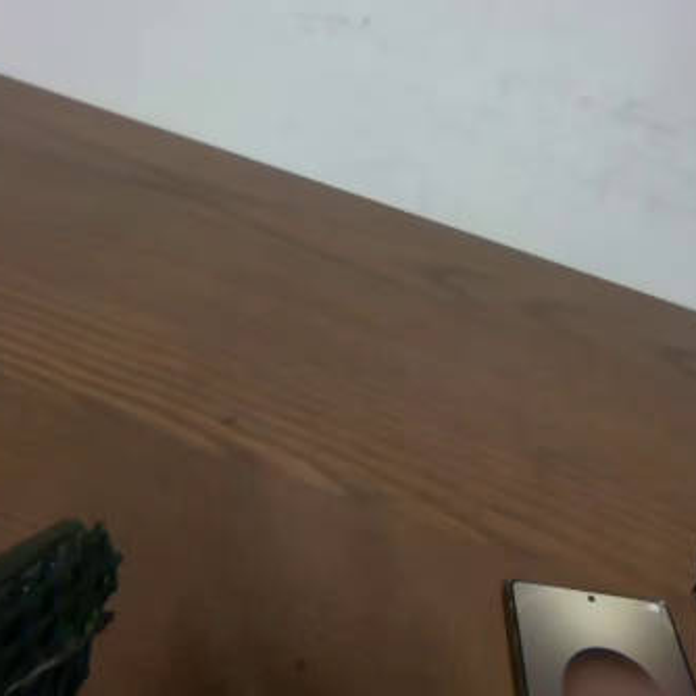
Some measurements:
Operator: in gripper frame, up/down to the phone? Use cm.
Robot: Down: 16.9 centimeters.
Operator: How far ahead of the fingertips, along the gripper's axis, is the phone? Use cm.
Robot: 11.9 centimeters.
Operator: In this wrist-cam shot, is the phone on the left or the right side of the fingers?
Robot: Right.
